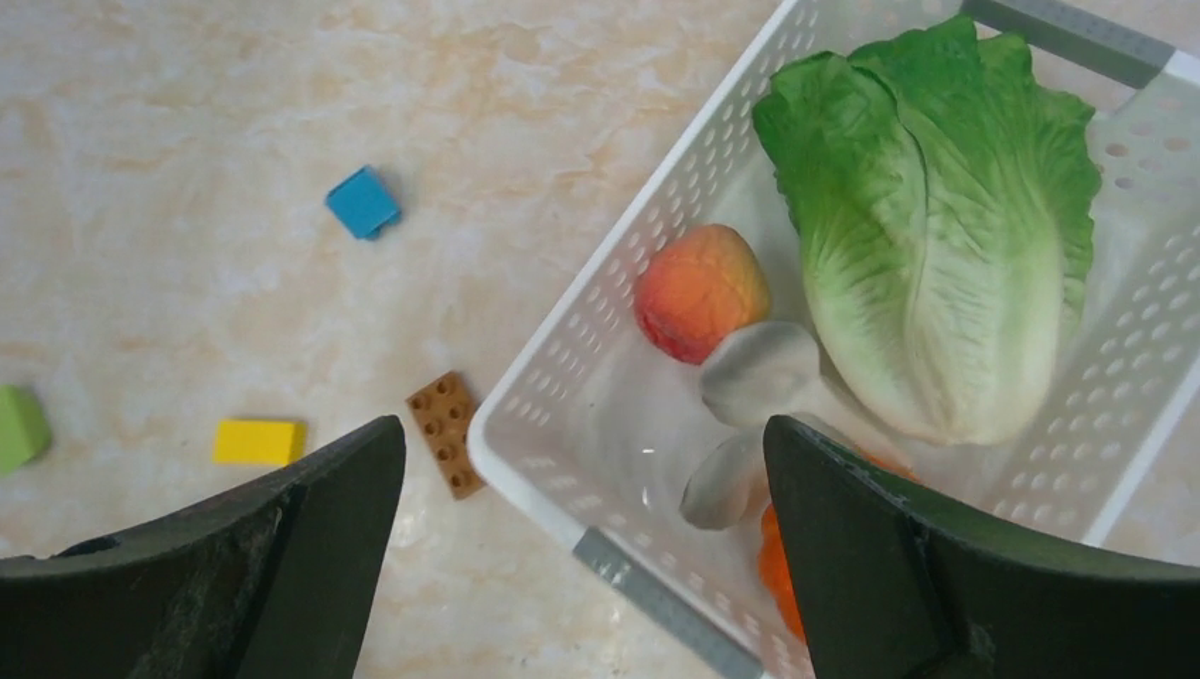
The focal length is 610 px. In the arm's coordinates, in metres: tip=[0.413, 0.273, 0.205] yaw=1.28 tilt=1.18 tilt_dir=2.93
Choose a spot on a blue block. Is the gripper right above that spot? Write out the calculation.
Blue block: pixel (360, 201)
Spot straight below the gripper: (652, 486)
Gap right in the picture ≈ -0.164 m
Gap up in the picture ≈ 0.162 m
Picture right, in the arm's axes = (cos(yaw), sin(yaw)) = (cos(1.28), sin(1.28)) = (0.287, 0.958)
Picture up, in the arm's axes = (-sin(yaw), cos(yaw)) = (-0.958, 0.287)
Move = gap right × picture right + gap up × picture up = -0.164 × (0.287, 0.958) + 0.162 × (-0.958, 0.287) = (-0.202, -0.111) m
New position = tip + move = (0.413, 0.273) + (-0.202, -0.111) = (0.211, 0.162) m
Length of the move = √((-0.202)² + (-0.111)²) = 0.230 m
Lined up (within 0.02 m)? 0.230 ≥ 0.02, so no
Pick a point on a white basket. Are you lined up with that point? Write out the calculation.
White basket: pixel (593, 430)
Spot straight below the gripper: (652, 486)
Gap right in the picture ≈ -0.031 m
Gap up in the picture ≈ 0.029 m
Picture right, in the arm's axes = (cos(yaw), sin(yaw)) = (cos(1.28), sin(1.28)) = (0.287, 0.958)
Picture up, in the arm's axes = (-sin(yaw), cos(yaw)) = (-0.958, 0.287)
Move = gap right × picture right + gap up × picture up = -0.031 × (0.287, 0.958) + 0.029 × (-0.958, 0.287) = (-0.037, -0.021) m
New position = tip + move = (0.413, 0.273) + (-0.037, -0.021) = (0.376, 0.252) m
Length of the move = √((-0.037)² + (-0.021)²) = 0.043 m
Lined up (within 0.02 m)? 0.043 ≥ 0.02, so no
